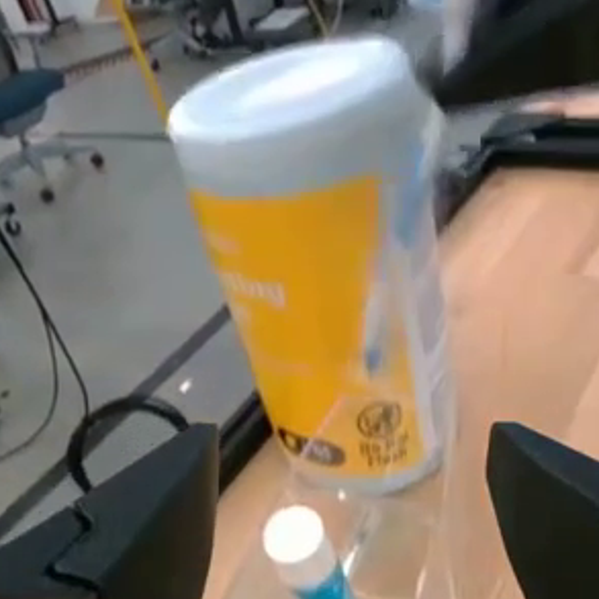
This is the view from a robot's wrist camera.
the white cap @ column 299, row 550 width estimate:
0.8 inches
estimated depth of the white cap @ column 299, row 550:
9.1 inches
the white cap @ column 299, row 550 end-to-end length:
1.2 inches
